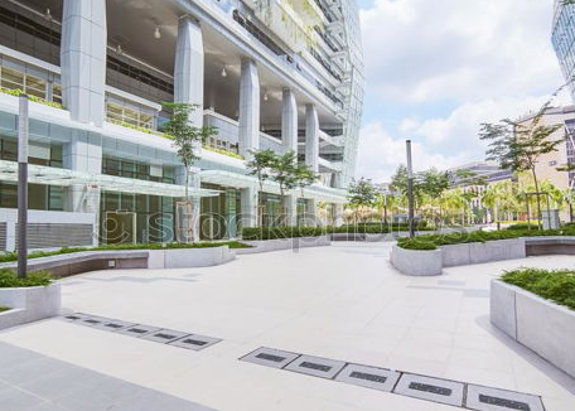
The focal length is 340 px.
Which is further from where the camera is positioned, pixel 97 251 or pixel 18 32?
pixel 18 32

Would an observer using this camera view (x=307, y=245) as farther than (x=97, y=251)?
Yes

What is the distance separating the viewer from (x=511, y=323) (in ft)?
19.1

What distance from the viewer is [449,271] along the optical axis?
43.8ft

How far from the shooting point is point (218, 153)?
31696 mm

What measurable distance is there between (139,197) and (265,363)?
971 inches

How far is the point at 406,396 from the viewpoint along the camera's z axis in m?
3.70

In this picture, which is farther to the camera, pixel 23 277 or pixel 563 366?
pixel 23 277

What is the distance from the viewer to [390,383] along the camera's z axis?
4.03m

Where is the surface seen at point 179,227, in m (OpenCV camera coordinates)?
(-8.38, 1.83, 26.21)

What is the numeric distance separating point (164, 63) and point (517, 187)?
58.0 metres

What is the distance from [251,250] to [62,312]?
1585 centimetres

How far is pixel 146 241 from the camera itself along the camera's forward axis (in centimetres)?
2697

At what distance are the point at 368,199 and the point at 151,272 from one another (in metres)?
32.7

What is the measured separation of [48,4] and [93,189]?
59.9ft

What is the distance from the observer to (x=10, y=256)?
468 inches

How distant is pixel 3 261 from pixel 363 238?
99.1ft

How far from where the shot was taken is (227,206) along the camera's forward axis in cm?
3580

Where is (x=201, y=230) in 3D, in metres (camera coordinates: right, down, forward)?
(-8.45, 2.55, 33.01)

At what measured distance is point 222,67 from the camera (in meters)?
38.6

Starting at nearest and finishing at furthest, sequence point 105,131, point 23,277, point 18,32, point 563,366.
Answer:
point 563,366 → point 23,277 → point 105,131 → point 18,32

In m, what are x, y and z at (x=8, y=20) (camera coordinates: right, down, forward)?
(-21.24, -13.86, 26.61)

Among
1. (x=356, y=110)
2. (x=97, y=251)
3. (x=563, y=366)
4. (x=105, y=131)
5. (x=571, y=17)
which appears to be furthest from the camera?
(x=356, y=110)
